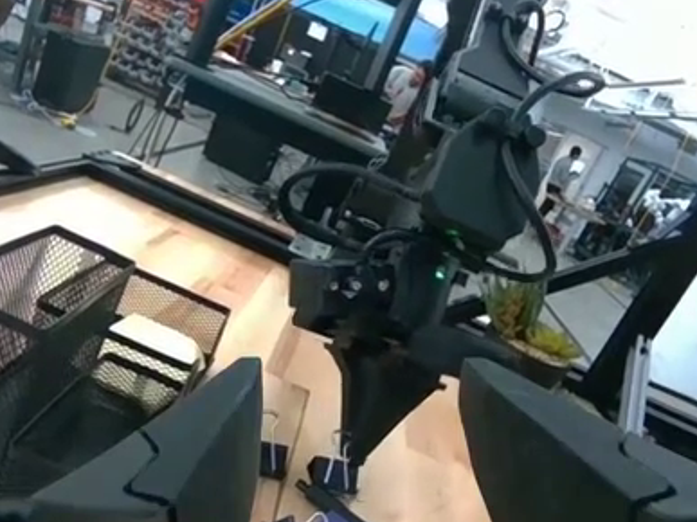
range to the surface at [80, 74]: 355 cm
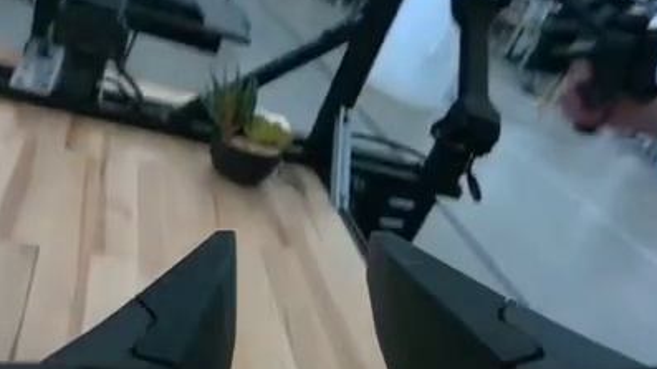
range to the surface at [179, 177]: 68 cm
